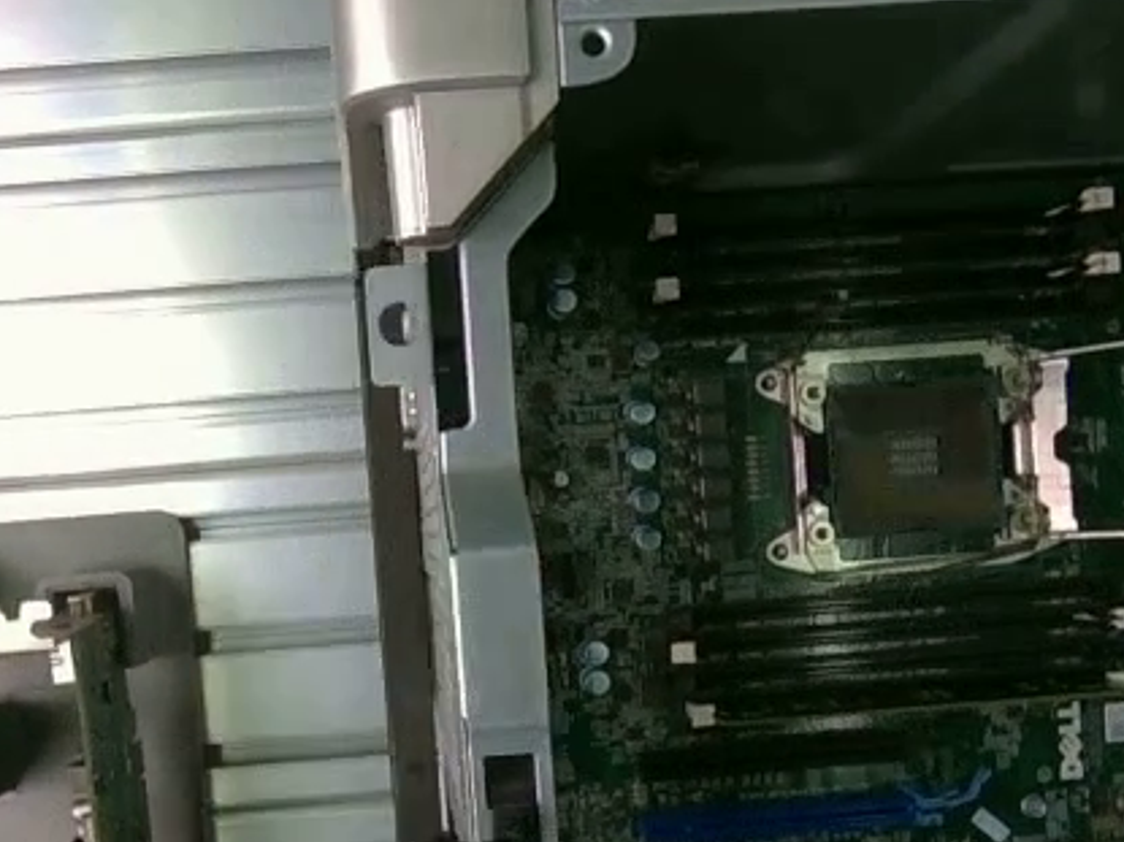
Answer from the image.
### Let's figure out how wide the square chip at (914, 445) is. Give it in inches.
2.3 inches.

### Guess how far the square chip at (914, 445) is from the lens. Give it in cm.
35.4 centimeters.

